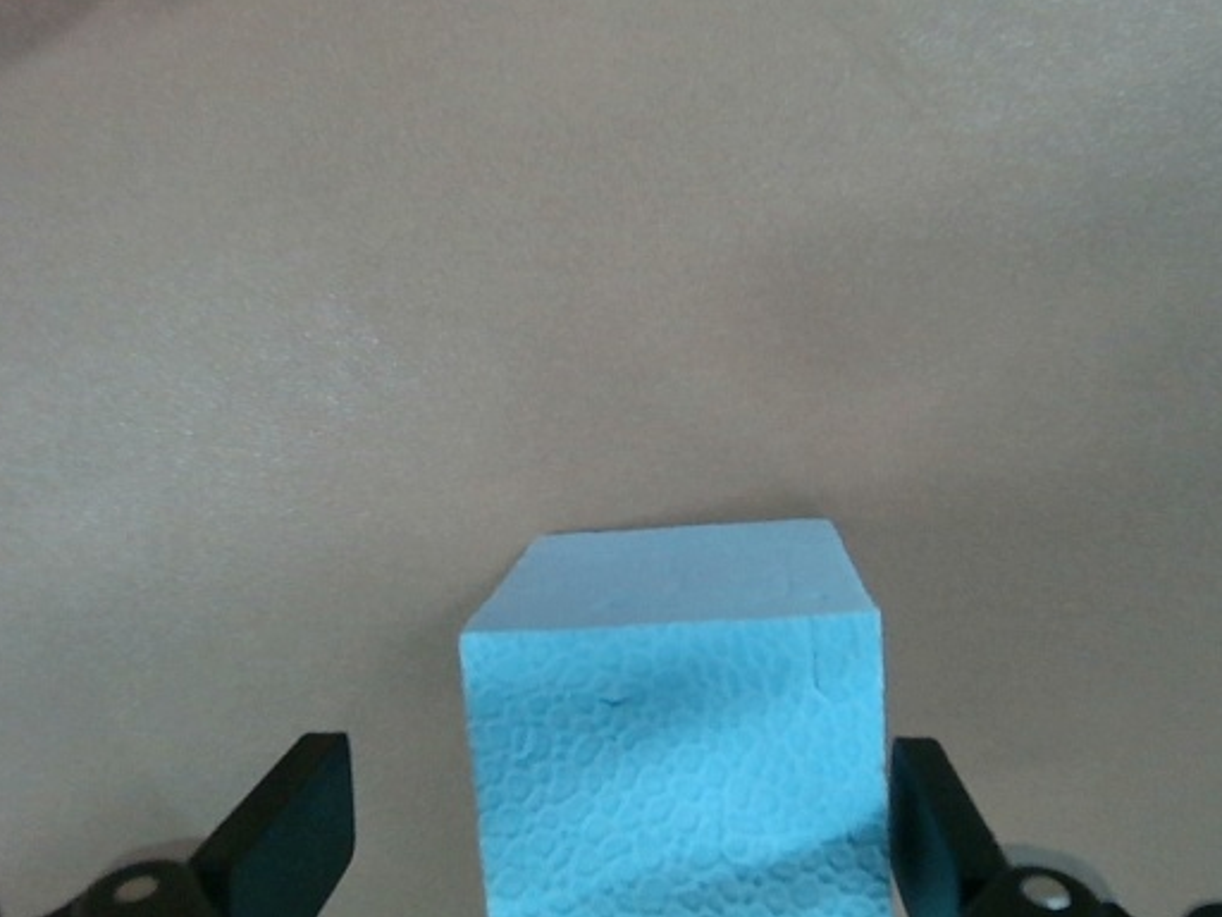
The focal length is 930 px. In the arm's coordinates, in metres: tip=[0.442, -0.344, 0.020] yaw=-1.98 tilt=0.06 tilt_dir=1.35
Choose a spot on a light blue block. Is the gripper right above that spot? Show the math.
Light blue block: at (674, 686)
Spot straight below the gripper: (620, 790)
Error right in the image ≈ 0.012 m
Error up in the image ≈ 0.032 m
Image right, in the arm's axes = (cos(yaw), sin(yaw)) = (cos(-1.98), sin(-1.98)) = (-0.398, -0.917)
Image up, in the arm's axes = (-sin(yaw), cos(yaw)) = (0.917, -0.398)
Move = error right × image right + error up × image up = 0.012 × (-0.398, -0.917) + 0.032 × (0.917, -0.398) = (0.025, -0.024) m
Target = tip + move = (0.442, -0.344) + (0.025, -0.024) = (0.467, -0.368) m
Length of the move = √(0.025² + (-0.024)²) = 0.035 m
Lined up (within 0.02 m)? 0.035 ≥ 0.02, so no
